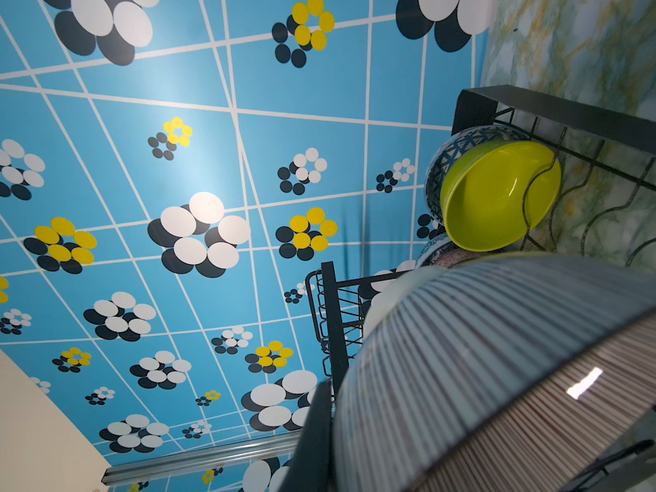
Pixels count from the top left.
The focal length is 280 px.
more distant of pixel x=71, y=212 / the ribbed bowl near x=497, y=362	Pixel x=71, y=212
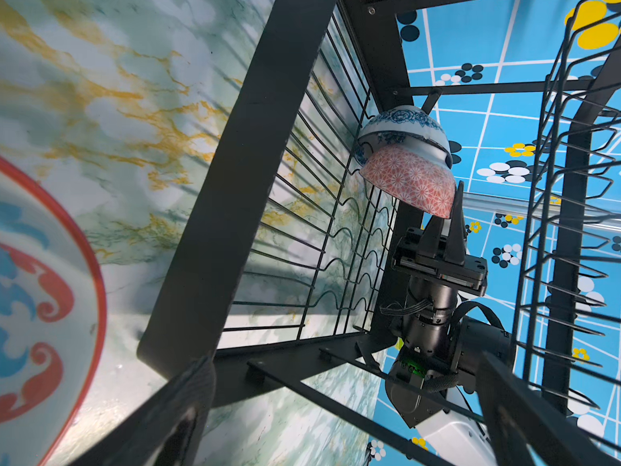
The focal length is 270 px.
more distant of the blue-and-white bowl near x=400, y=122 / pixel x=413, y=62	Pixel x=413, y=62
